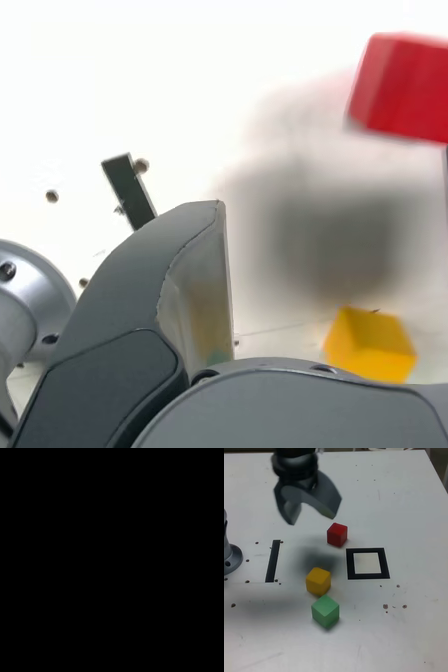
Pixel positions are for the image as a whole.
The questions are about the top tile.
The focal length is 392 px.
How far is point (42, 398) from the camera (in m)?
0.065
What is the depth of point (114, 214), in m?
0.251
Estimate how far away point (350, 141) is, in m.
0.217
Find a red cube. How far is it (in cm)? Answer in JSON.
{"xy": [416, 88], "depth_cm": 16.4}
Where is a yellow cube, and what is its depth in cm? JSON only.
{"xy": [368, 345], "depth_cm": 23.4}
